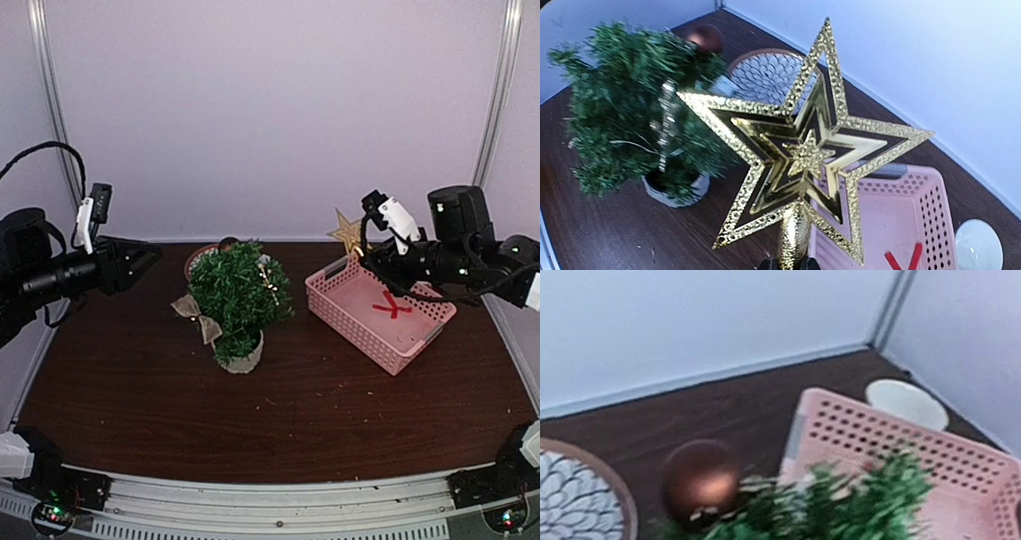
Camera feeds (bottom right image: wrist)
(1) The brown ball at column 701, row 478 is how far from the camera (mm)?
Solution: about 260 mm
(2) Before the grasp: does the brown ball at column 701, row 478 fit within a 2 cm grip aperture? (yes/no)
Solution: no
